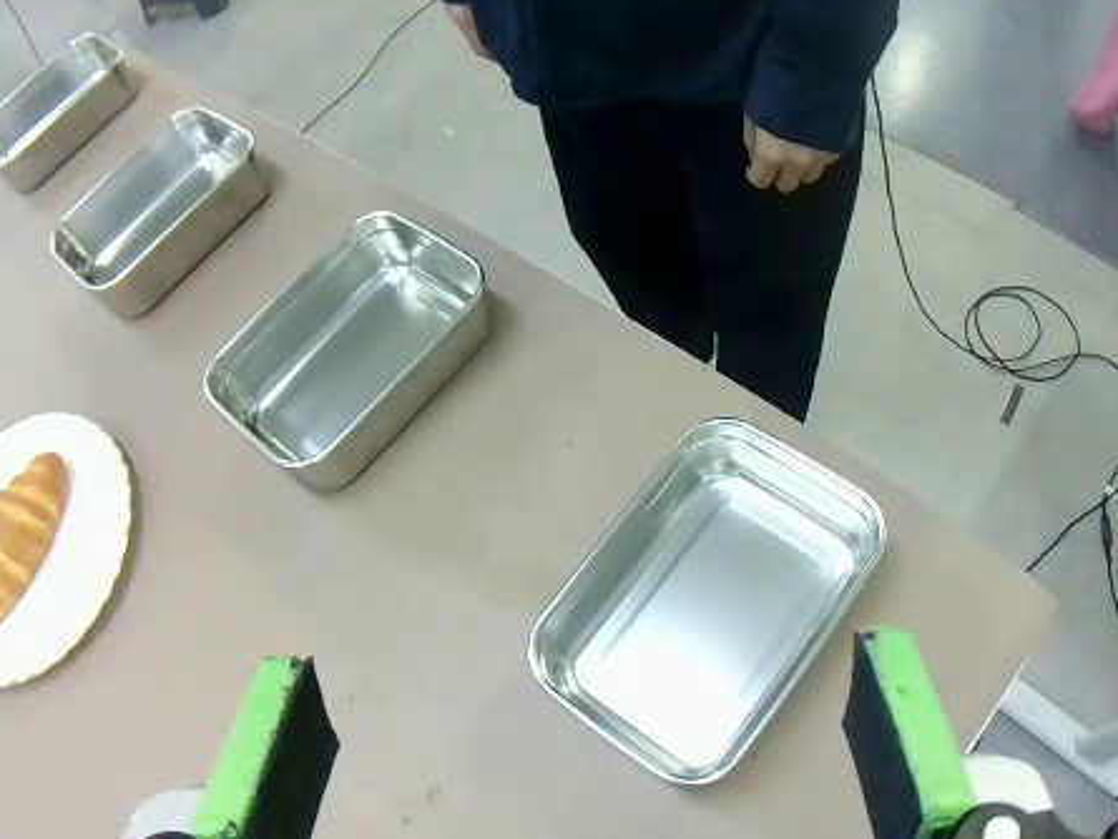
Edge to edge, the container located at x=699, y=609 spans 12.9 cm.
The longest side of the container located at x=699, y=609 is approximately 18.4 cm.
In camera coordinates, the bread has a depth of 57.6 cm.
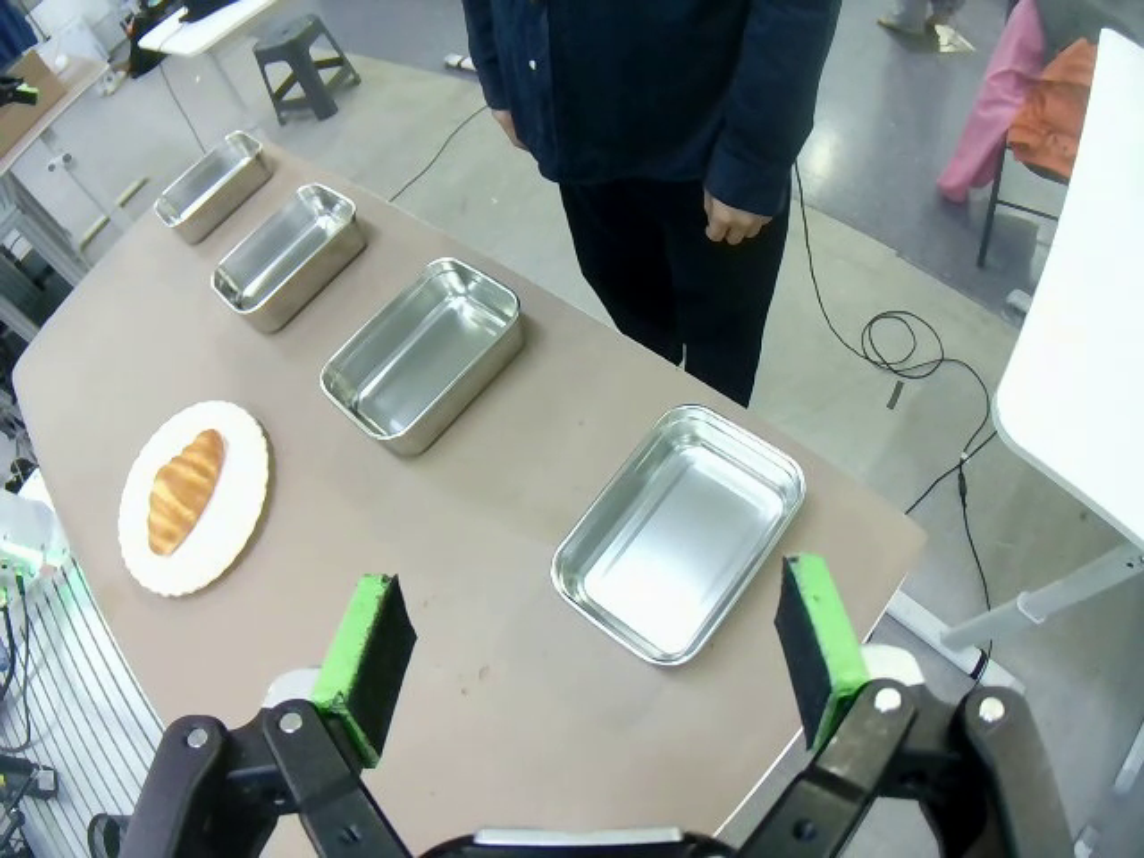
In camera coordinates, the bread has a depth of 57.6 cm.
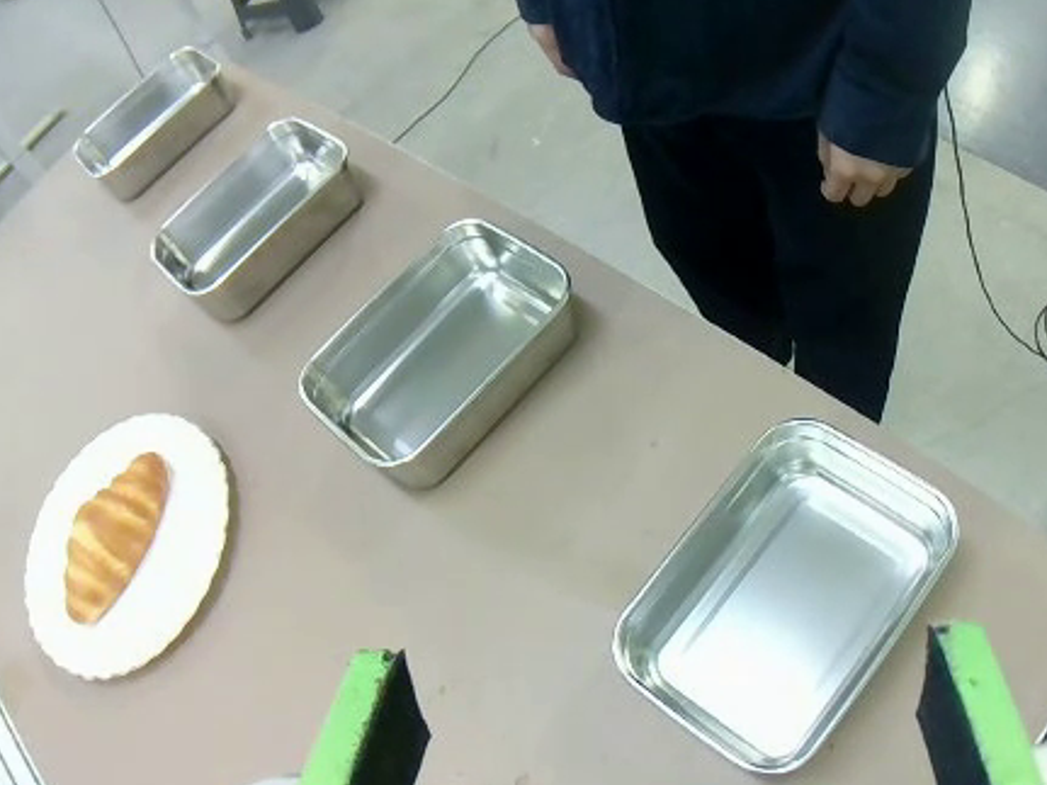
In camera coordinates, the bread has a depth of 57.6 cm.
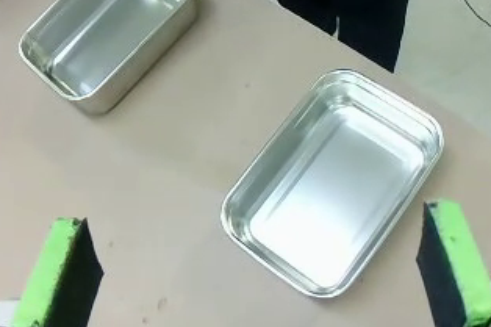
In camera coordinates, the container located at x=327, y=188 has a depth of 50.4 cm.
